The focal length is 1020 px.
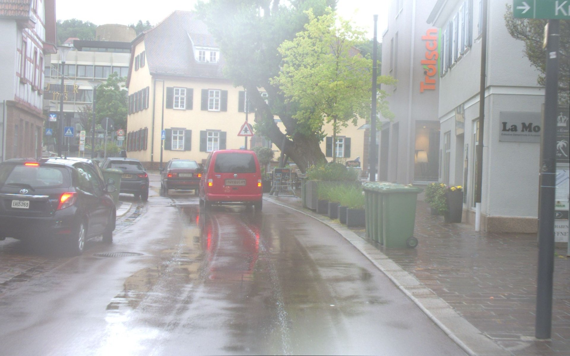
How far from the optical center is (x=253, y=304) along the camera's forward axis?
35.1ft

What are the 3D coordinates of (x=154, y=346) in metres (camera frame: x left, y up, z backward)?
(1.05, -1.40, -8.29)

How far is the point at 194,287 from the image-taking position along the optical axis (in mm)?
11967

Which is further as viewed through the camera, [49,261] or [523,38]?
[523,38]

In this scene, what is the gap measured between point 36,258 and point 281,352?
27.0 ft

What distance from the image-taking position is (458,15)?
3054cm

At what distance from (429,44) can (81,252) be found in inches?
976

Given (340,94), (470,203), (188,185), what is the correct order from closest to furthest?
(470,203)
(340,94)
(188,185)

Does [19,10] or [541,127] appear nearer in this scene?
[541,127]

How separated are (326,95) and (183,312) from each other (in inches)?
829

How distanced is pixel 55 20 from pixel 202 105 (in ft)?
115

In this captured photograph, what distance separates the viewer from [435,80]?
38.2 metres

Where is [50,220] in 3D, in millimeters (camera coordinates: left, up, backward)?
(3527, -694, -15413)

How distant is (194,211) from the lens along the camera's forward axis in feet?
134

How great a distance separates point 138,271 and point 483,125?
43.5 feet

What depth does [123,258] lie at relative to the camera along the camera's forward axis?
49.8 ft

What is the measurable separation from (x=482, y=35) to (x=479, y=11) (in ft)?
1.91

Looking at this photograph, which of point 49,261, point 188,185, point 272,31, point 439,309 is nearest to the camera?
point 439,309

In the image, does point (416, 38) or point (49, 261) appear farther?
point (416, 38)

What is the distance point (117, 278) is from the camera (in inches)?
500

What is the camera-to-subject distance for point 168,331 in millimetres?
9062

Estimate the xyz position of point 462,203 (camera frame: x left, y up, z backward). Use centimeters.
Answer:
(-436, -70, -2466)

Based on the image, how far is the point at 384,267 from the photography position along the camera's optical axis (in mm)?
14541
